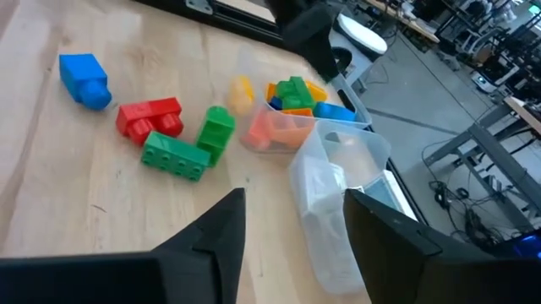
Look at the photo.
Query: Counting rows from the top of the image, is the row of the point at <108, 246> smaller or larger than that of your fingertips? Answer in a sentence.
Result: The row number is larger for the point at <108, 246>.
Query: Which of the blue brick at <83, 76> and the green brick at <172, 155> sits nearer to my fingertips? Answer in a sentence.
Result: Of the blue brick at <83, 76> and the green brick at <172, 155>, the one with less distance to the fingertips is the green brick.
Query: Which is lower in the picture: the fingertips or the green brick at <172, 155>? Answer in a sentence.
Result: In the picture, the fingertips appear lower than the green brick at <172, 155>.
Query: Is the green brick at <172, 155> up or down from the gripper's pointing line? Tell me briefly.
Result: Move down.
